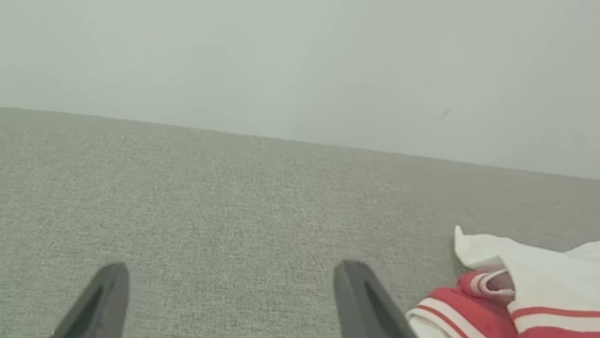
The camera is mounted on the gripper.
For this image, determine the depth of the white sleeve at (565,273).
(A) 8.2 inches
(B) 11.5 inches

(B) 11.5 inches

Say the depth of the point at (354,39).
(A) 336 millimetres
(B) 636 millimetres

(B) 636 millimetres

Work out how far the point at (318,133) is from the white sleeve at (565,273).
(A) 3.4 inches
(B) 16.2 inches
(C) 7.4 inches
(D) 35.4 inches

(B) 16.2 inches

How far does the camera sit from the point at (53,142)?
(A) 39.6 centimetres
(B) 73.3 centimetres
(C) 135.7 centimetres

(A) 39.6 centimetres

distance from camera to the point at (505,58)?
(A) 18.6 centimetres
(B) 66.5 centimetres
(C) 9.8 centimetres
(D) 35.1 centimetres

(B) 66.5 centimetres

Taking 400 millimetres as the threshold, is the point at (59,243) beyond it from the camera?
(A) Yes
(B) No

(B) No

